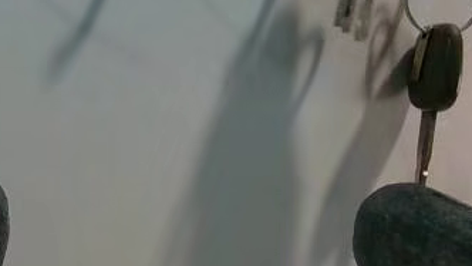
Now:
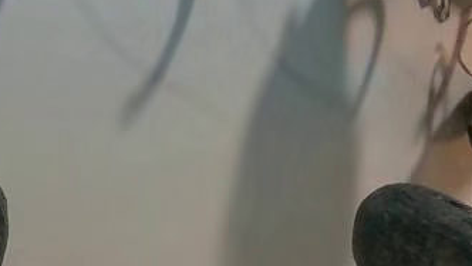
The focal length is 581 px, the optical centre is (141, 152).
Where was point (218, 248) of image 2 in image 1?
[156, 211]
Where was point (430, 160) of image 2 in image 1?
[374, 116]
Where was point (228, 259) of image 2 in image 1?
[167, 223]
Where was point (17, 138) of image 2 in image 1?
out of view
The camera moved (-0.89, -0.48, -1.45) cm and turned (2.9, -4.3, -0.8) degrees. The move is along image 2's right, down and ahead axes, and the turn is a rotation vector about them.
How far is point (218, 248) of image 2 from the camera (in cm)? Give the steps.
Same point in image 1: (156, 211)
Lens distortion: small
Without the rotation = (156, 211) rotated by (-2.9, 4.3, 0.8) degrees = (199, 242)
Disparity in x = 199 - 218 = -19 px
Pixels from centre = 199 - 141 = 58 px
Depth = (focal length × move right - pixels from centre × move ahead) / disparity = (581 × (-0.89) - 58 × (-1.45)) / (-19) = (-517.09 - (-84.1)) / (-19) = -432.99 / (-19) = 22.8 cm
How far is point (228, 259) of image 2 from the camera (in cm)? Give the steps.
Same point in image 1: (167, 223)
Lens distortion: small
Without the rotation = (167, 223) rotated by (-2.9, 4.3, 0.8) degrees = (210, 254)
Disparity in x = 210 - 228 = -18 px
Pixels from centre = 210 - 141 = 69 px
Depth = (focal length × move right - pixels from centre × move ahead) / disparity = (581 × (-0.89) - 69 × (-1.45)) / (-18) = (-517.09 - (-100.05)) / (-18) = -417.04 / (-18) = 23.2 cm
